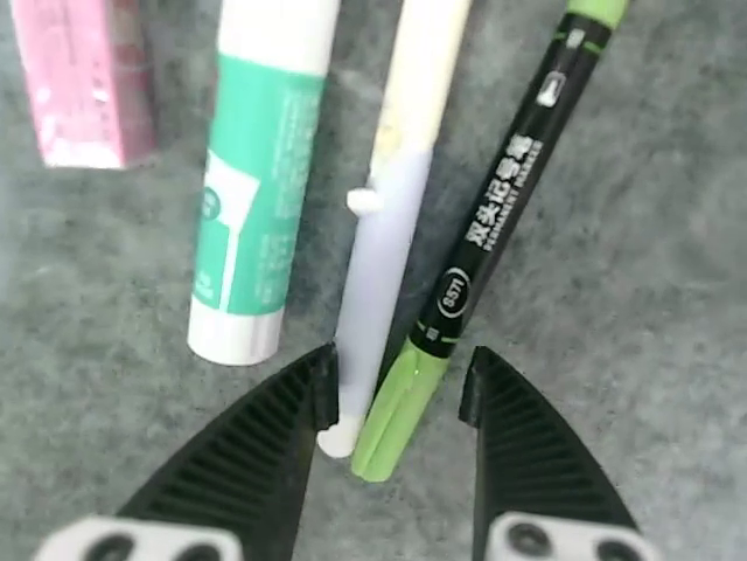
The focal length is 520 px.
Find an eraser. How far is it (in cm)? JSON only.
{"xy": [81, 76], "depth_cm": 9.5}
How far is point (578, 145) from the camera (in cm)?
11.9
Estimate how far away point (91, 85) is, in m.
0.10
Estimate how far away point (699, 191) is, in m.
0.12
